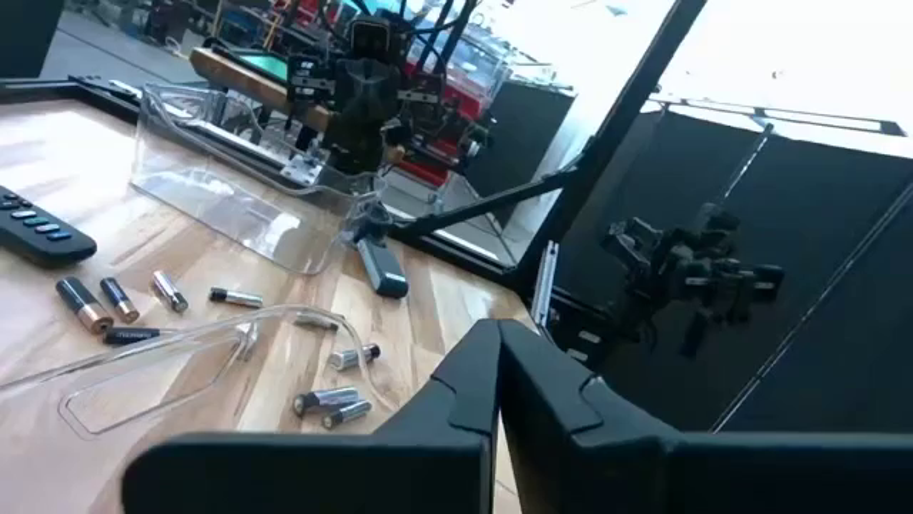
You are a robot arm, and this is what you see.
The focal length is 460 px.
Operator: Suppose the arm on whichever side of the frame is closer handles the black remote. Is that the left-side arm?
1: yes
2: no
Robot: 1: yes
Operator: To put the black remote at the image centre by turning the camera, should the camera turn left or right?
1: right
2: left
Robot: 2: left
